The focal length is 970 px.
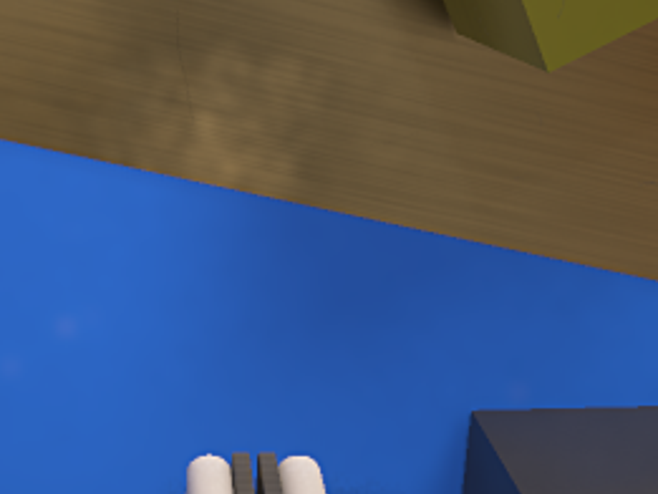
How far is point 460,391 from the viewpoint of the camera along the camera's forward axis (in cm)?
18.3

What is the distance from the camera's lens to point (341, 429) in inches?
7.16

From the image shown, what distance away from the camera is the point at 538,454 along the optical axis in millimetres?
169

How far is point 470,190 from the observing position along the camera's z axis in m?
0.170

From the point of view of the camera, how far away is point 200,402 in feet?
0.576

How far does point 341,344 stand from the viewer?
17.6 cm

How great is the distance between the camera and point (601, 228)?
0.176 meters
